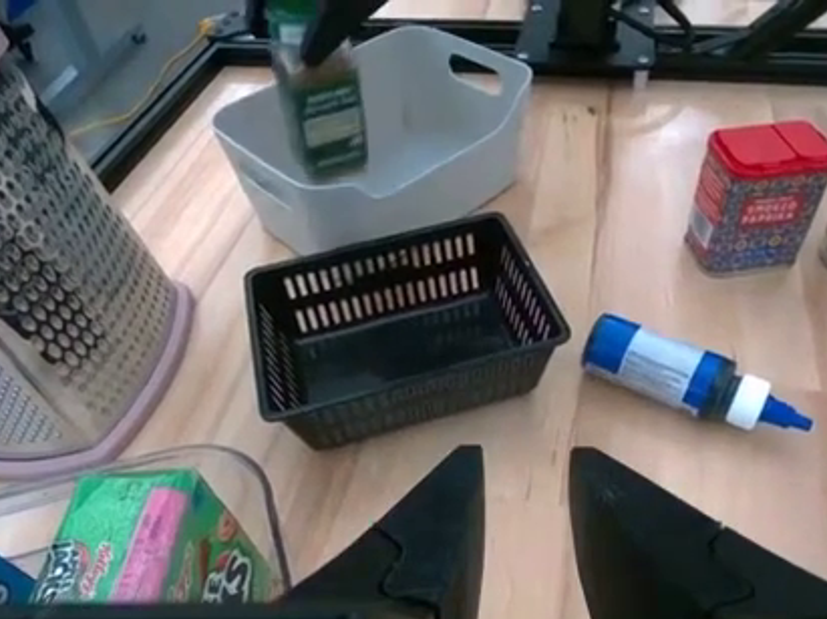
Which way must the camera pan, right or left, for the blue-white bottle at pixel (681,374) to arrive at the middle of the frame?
Right
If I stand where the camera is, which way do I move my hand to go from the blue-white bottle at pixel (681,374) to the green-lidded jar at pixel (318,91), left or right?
Left
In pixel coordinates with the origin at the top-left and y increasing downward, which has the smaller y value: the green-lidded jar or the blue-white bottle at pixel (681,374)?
The green-lidded jar
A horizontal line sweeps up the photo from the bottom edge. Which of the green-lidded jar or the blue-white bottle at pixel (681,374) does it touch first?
The blue-white bottle
